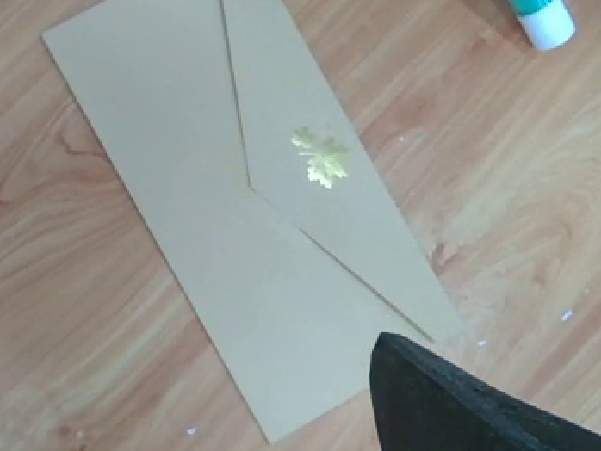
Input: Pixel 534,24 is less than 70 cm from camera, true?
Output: Yes.
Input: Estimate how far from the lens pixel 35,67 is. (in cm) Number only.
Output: 33.5
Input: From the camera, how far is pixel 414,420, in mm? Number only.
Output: 129
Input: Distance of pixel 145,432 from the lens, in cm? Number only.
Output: 33.1
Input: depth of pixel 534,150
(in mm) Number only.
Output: 398
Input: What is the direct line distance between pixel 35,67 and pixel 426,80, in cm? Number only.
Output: 19.0
